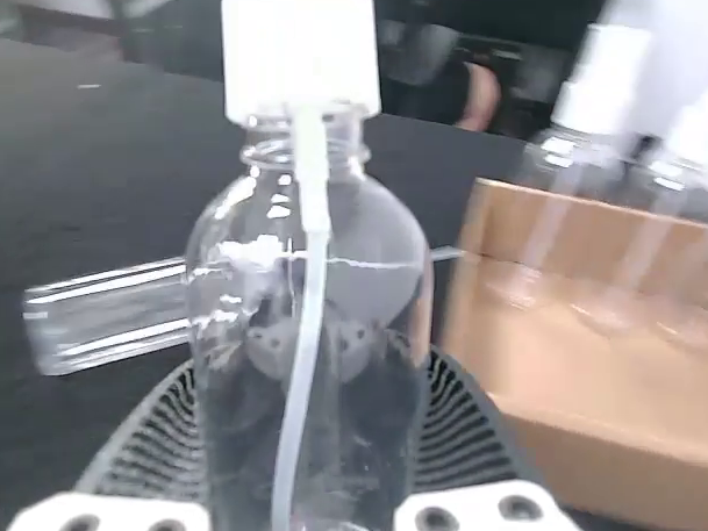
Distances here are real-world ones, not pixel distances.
(1) Report the point-to-point distance between the spot at pixel <128, 385> and the spot at pixel <486, 191>. Round it.
Solution: I'd say 20 cm.
(2) Report the point-to-point distance between the spot at pixel <653, 95> and the spot at pixel <696, 130>. Round it.
Solution: I'd say 149 cm.
(3) Report the point-to-point distance between the spot at pixel <617, 260> and the spot at pixel <676, 86>. Round it.
Solution: I'd say 139 cm.
(4) Range to the spot at pixel <617, 260>? Round it.
Solution: I'd say 28 cm.
(5) Tell me how far into the scene the spot at pixel <331, 157> sits, measured from the camera. Round it.
Solution: Approximately 12 cm.
(6) Tell me the distance from the viewpoint to the spot at pixel <696, 130>. Round it.
Solution: Around 22 cm.
